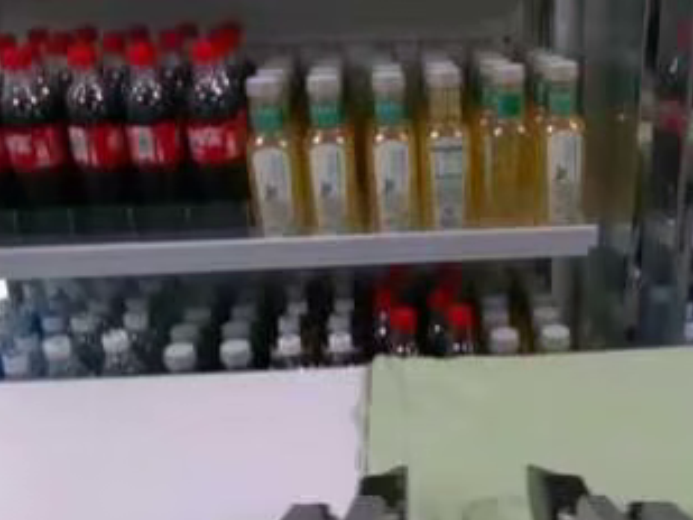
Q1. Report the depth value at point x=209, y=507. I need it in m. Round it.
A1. 0.31 m

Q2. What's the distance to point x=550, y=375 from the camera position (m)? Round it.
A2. 0.40 m

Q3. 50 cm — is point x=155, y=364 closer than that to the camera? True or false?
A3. false

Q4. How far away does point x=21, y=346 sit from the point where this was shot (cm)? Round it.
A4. 107 cm

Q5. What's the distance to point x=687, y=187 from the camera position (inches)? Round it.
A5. 31 in

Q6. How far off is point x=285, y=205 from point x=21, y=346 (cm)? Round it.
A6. 44 cm

